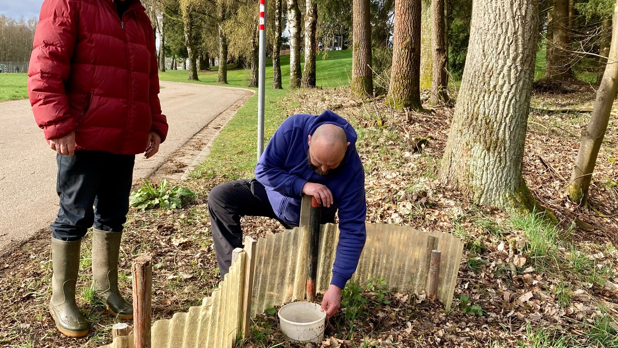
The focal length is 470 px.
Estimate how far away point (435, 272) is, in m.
3.00
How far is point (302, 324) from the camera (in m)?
2.54
